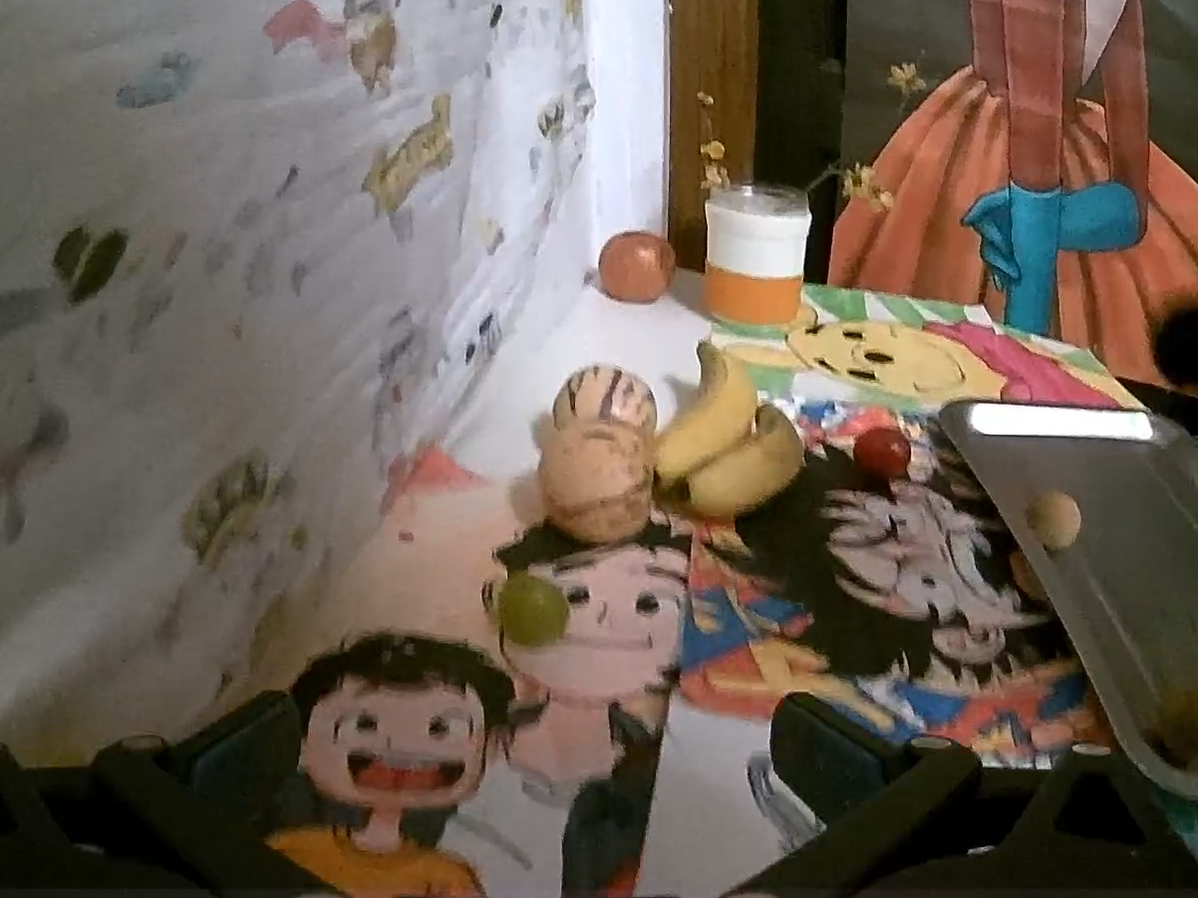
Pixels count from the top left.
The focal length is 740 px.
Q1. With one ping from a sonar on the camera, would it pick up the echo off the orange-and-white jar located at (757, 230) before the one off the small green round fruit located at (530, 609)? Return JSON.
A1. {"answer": "no"}

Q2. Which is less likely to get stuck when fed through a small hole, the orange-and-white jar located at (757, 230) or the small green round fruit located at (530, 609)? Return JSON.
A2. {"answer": "the small green round fruit"}

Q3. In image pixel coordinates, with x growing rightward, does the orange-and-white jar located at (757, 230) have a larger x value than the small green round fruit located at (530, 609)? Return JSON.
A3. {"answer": "yes"}

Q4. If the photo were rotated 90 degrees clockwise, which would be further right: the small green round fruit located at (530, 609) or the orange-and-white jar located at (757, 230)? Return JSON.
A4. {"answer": "the orange-and-white jar"}

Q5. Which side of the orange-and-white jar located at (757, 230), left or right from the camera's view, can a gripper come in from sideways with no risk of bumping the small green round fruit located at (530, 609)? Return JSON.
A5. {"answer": "right"}

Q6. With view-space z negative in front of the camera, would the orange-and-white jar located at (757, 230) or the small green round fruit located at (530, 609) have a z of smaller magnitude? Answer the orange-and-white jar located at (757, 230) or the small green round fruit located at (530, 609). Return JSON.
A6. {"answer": "the small green round fruit"}

